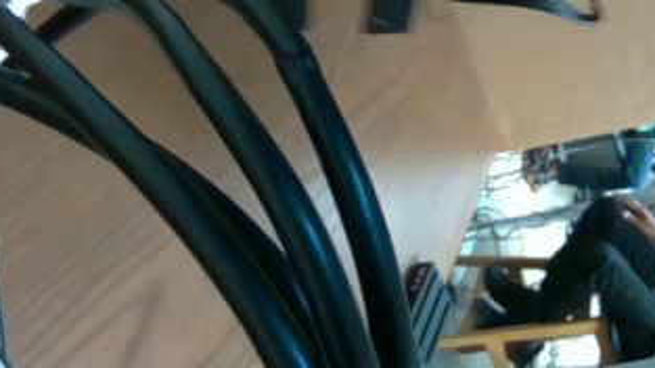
> Find the real distance, not the image one, between pixel <99, 199> and pixel <430, 231>.
42.3 centimeters.
> Of pixel <601, 210> and pixel <99, 199>, is the latter farther from the camera?
No.
> I need to know if pixel <109, 82> is closer than 20 centimeters to the camera.
No.
> Which is nearer in depth, pixel <430, 231> or pixel <467, 49>?
Pixel <430, 231>.
